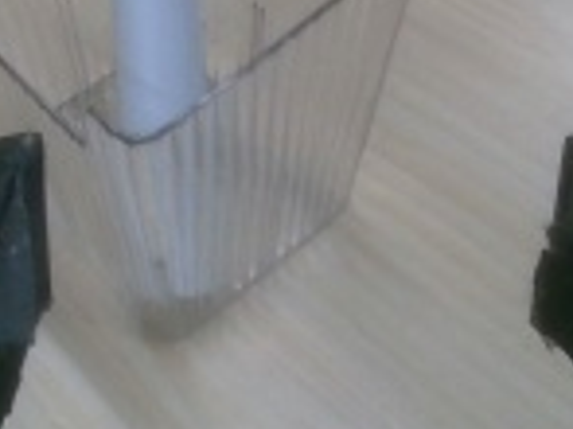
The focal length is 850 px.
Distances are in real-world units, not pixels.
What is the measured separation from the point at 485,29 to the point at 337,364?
151 millimetres

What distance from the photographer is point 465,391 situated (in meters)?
0.253

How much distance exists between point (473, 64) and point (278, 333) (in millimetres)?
132

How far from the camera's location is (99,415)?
24.1 centimetres

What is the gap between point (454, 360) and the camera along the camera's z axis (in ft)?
0.846

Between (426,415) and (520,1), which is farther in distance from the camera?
(520,1)

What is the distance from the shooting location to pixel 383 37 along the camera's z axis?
0.686ft

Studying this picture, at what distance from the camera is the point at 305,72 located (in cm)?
18.5

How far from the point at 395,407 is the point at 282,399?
3.2 centimetres

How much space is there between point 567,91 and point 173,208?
18.5cm

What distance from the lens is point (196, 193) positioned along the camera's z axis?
19.0cm

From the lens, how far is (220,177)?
0.192 meters

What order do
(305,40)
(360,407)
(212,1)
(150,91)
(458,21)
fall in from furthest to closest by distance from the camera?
(458,21) → (212,1) → (360,407) → (150,91) → (305,40)

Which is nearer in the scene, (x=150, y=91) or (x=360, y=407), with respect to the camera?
(x=150, y=91)

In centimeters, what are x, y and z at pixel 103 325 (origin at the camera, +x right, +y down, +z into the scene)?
(-5.5, 3.3, 25.5)

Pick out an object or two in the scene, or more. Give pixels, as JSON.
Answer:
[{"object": "clear ribbed holder", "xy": [177, 83]}]

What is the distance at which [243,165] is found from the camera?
0.645 ft

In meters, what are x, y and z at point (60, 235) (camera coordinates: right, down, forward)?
(-0.073, 0.007, 0.268)
